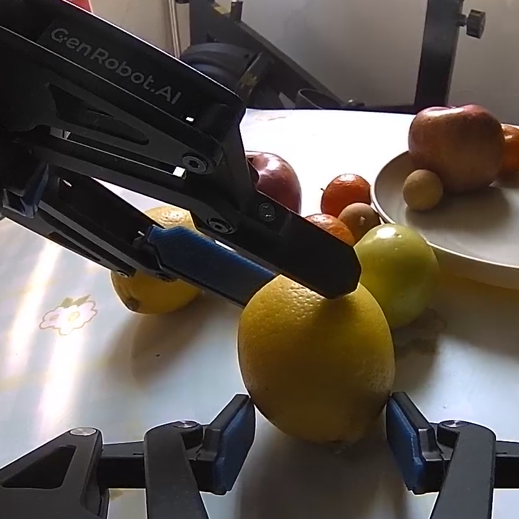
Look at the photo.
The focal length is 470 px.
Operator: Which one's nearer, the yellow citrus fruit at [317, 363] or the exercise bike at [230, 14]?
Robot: the yellow citrus fruit
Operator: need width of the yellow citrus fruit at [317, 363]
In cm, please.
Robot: 4.6 cm
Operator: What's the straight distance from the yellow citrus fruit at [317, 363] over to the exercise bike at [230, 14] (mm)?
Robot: 1048 mm
